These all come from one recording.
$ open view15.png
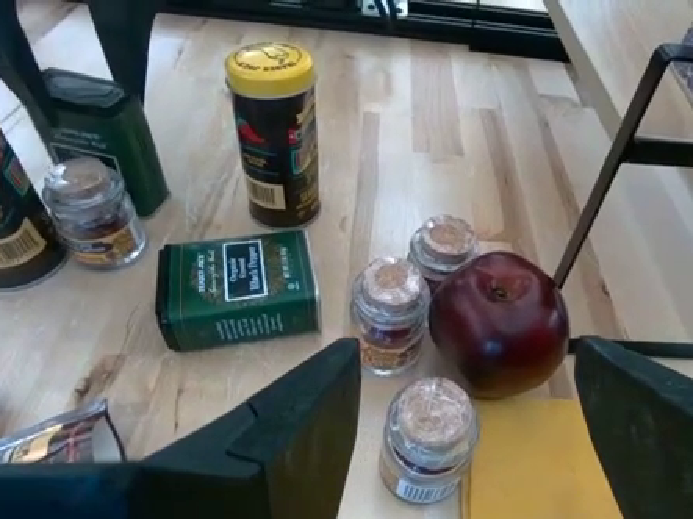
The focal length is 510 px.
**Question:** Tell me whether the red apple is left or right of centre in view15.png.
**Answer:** Right

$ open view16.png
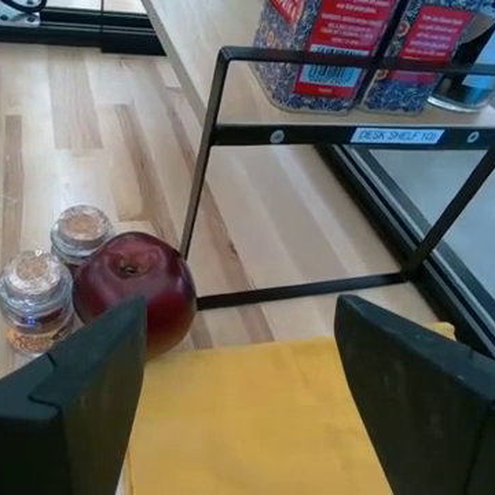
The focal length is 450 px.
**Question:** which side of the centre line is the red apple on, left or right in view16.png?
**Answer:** Left

